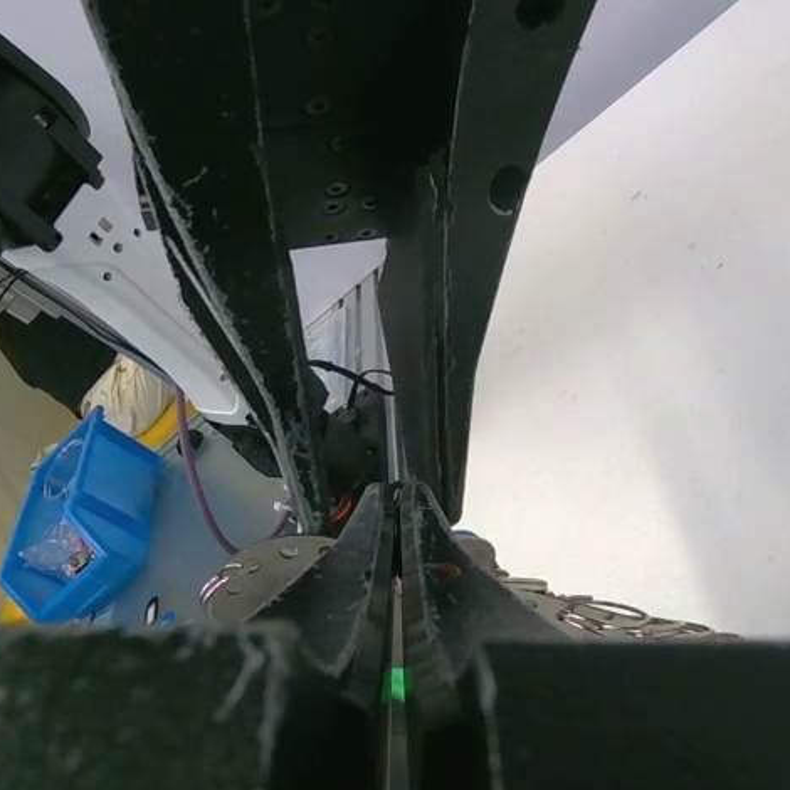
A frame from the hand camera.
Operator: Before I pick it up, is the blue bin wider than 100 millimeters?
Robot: Yes.
